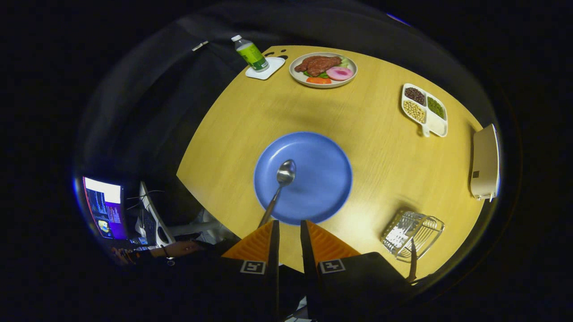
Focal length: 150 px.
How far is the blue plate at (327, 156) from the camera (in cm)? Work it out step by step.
True span: about 20.8 cm
Opposite edges: (253, 178), (352, 178)
Span in the image = 352 - 253 = 99 px
Distance = focal length * true span / span in the image = 150 * 20.8 / 99 = 31.5 cm
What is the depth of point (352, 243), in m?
0.257
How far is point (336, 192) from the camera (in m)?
0.279
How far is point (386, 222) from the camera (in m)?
0.245
